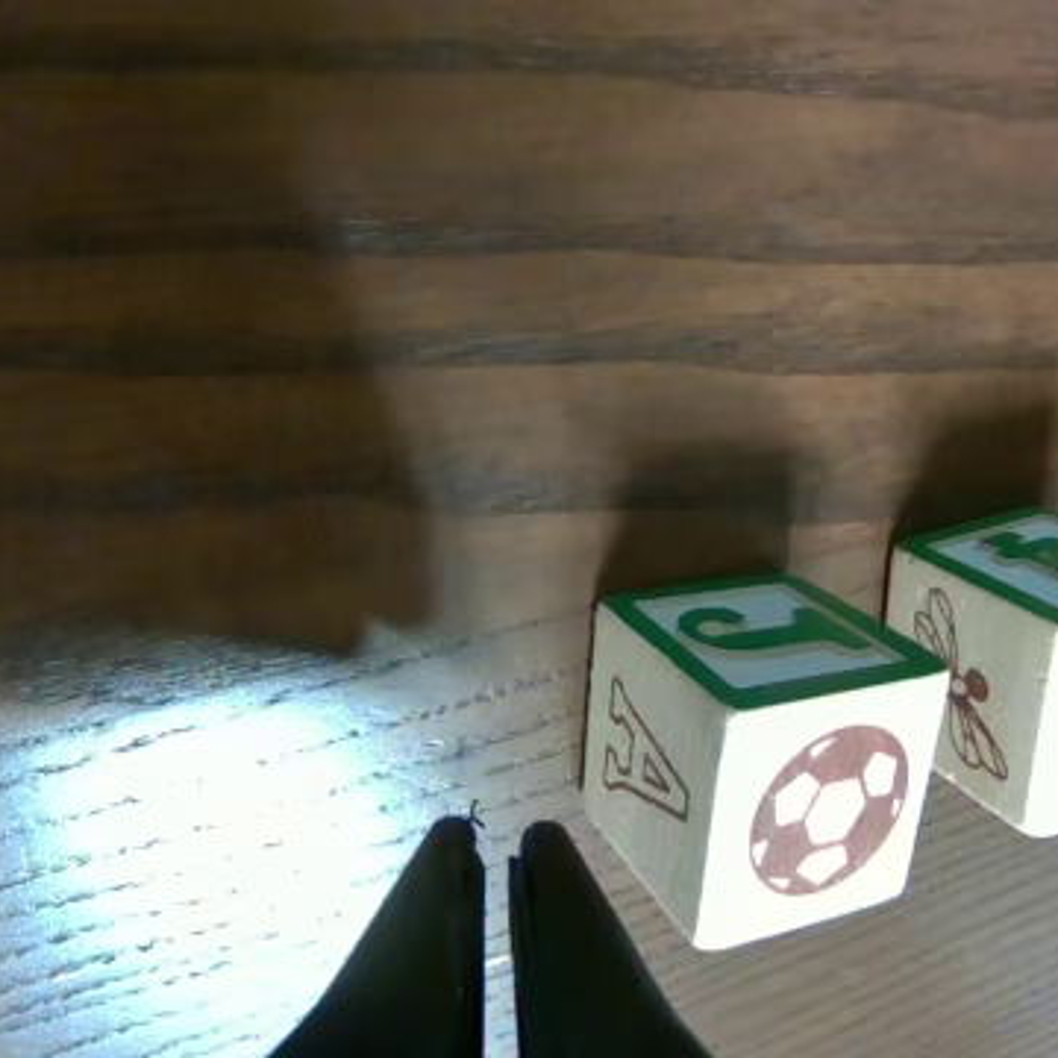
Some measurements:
If I tell someone standing where the camera is to look right of the bee drawing to find the soccer-ball block near (762, 695), is that correct advice? Answer: no
Someone faces the lens and wants the soccer-ball block near (762, 695). Starting from the bee drawing, which way should they reach, their left or right? Answer: right
